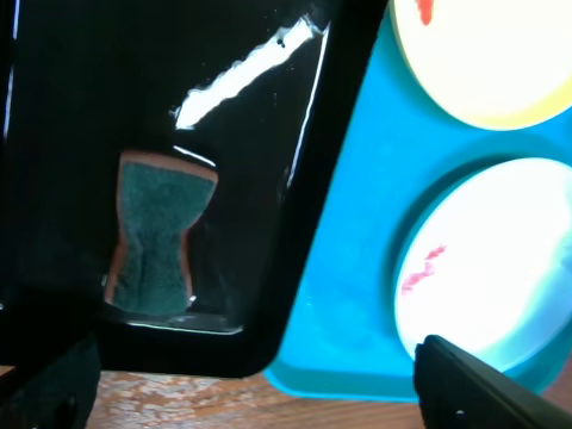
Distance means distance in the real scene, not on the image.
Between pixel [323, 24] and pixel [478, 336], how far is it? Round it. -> 29 centimeters.
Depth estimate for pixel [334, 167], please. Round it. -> 23 centimeters.
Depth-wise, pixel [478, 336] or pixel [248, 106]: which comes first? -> Pixel [248, 106].
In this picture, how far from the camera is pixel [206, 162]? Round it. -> 24 centimeters.
